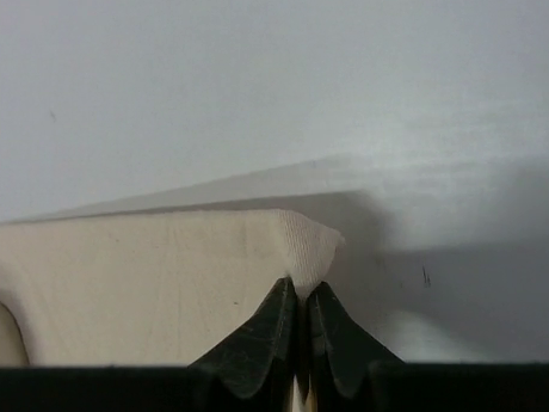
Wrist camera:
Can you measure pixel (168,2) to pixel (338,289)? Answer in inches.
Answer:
The 3D distance between pixel (168,2) and pixel (338,289) comes to 4.7 inches.
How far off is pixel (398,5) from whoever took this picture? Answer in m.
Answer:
In camera coordinates, pixel (398,5) has a depth of 0.130 metres.
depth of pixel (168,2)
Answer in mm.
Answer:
Measured from the camera, pixel (168,2) is 177 millimetres away.
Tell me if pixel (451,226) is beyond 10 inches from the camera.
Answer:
No
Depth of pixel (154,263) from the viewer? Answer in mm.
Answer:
Relative to the camera, pixel (154,263) sits at a depth of 176 millimetres.
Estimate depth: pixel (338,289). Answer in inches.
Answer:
The distance from the camera to pixel (338,289) is 6.1 inches.
